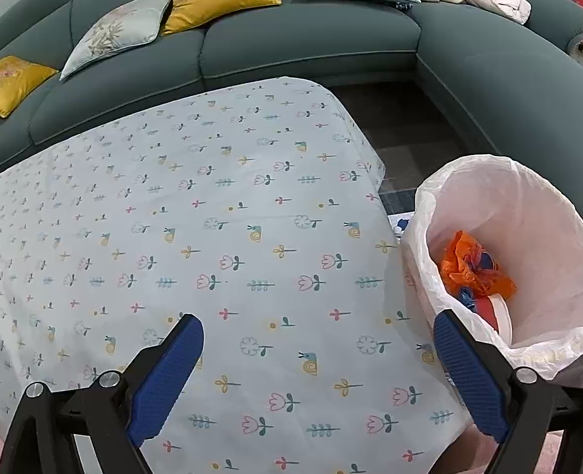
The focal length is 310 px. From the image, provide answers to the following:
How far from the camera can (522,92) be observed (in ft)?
1.593

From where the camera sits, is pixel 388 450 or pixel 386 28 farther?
pixel 386 28

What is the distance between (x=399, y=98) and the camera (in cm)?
112.3

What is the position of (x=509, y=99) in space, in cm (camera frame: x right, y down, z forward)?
(47.6, -30.3, 49.8)

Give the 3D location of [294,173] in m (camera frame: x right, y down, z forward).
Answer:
(0.003, -0.072, 0.345)

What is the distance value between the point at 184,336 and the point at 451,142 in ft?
3.707

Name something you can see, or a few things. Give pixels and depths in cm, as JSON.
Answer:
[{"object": "flower-print cloth", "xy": [196, 226], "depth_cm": 31.9}, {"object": "teal corner sofa", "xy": [305, 42], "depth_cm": 75.9}]

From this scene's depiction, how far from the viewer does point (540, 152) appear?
0.435 meters

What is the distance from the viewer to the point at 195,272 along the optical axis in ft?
0.949

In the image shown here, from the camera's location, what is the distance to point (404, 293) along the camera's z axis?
253 mm

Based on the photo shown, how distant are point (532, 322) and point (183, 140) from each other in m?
0.554

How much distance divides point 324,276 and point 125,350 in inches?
8.06

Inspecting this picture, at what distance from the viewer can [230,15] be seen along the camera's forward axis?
2.700 ft

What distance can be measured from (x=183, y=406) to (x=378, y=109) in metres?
1.171

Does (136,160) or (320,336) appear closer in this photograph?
(320,336)

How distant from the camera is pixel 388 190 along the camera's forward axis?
878 mm

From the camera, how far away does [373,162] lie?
1.896 feet

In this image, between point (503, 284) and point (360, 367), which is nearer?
point (360, 367)
